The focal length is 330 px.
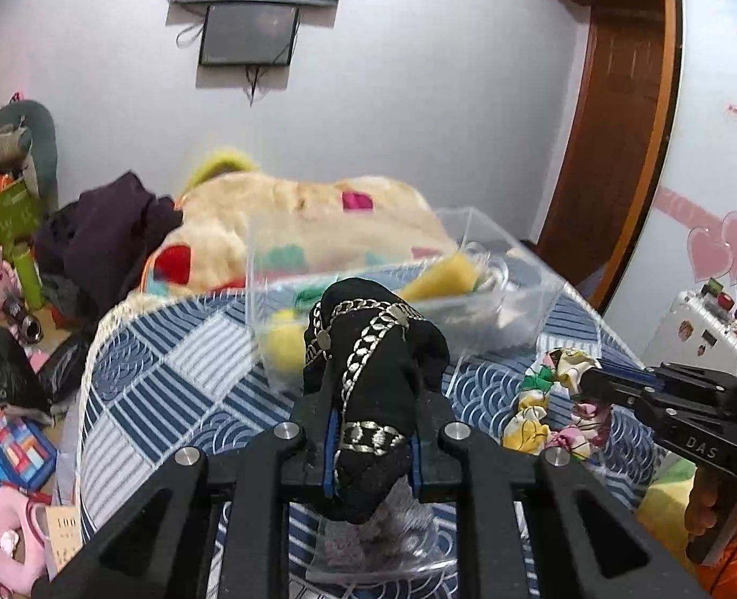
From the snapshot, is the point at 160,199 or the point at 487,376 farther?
the point at 160,199

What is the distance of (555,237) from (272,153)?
78.63 inches

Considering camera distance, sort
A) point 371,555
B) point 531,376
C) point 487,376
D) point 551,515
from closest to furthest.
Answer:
point 551,515 < point 371,555 < point 531,376 < point 487,376

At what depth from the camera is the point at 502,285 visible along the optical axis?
0.274 meters

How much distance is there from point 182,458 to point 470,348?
252 millimetres

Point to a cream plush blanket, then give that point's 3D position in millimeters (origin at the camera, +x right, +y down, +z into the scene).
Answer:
(309, 218), at (-60, -82, 325)

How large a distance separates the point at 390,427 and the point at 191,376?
221 millimetres

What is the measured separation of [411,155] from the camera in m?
1.653

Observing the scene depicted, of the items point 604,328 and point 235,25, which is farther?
point 235,25

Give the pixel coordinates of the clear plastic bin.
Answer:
[502, 261]

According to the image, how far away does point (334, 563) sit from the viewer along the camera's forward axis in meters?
0.138

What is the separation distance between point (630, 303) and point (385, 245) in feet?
4.405

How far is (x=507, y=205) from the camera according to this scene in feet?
6.916

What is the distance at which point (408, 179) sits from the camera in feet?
5.679

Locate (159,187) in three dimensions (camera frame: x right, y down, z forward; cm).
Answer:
(-99.3, -51.8, 126.0)

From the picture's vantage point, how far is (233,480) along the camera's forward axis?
0.064 metres

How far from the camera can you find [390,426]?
0.084 m

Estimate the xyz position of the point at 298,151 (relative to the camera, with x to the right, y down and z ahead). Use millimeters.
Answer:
(-336, -703, 1438)

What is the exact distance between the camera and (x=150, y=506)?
48 mm
